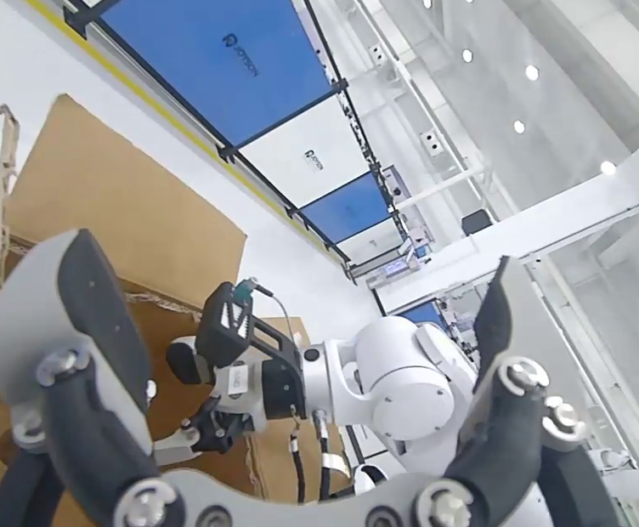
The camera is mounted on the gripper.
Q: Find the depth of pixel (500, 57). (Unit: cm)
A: About 688.1cm.
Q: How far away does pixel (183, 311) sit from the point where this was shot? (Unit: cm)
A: About 45.7cm.
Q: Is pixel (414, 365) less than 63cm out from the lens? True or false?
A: True.
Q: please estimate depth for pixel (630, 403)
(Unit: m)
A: About 7.002m.
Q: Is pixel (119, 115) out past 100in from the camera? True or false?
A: False.
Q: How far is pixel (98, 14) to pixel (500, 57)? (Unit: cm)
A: About 691.3cm.
